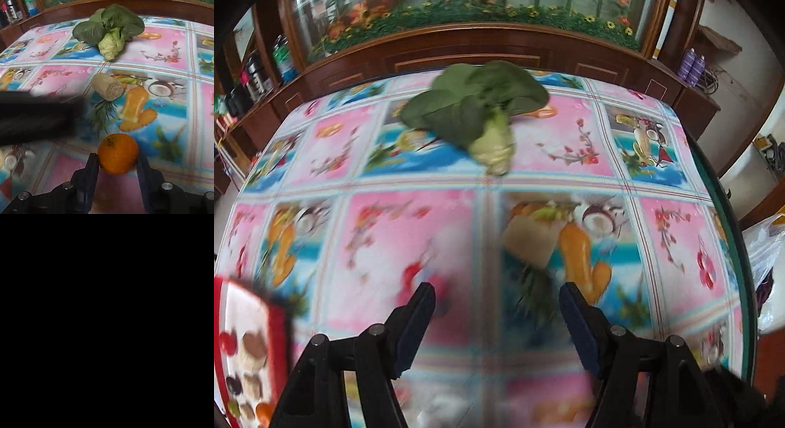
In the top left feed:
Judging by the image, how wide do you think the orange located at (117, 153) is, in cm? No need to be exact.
About 3 cm across.
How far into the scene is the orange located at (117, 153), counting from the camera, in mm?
Roughly 108 mm.
